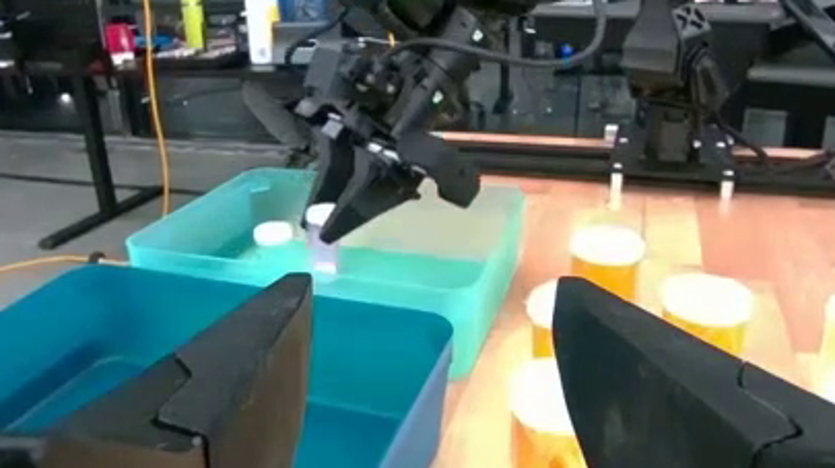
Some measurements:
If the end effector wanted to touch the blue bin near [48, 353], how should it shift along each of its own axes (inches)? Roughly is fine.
The gripper should go 9 in left, 7 in down and 10 in forward.
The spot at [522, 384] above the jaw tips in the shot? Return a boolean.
False.
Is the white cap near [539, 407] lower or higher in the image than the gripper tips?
The white cap near [539, 407] is lower in the image.
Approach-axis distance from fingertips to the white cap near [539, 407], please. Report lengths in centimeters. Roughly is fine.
15 cm from the fingertips.
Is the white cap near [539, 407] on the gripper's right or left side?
Right!
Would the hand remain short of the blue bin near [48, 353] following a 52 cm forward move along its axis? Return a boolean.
false
